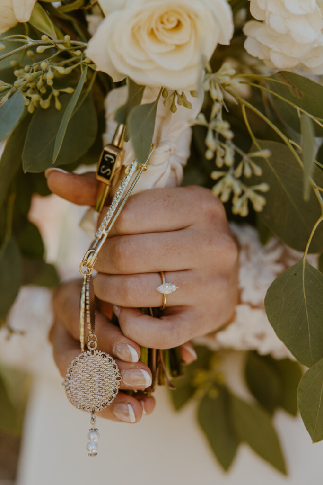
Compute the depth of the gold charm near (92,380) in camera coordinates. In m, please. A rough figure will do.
0.27 m or so.
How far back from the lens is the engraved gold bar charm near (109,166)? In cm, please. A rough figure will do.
Maybe 28 cm.
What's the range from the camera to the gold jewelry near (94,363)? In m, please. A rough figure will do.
It's about 0.27 m away.
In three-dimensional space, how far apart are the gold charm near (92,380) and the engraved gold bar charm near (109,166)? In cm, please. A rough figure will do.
About 10 cm.
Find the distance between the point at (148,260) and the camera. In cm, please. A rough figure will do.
About 27 cm.
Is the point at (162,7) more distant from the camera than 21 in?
Nope.
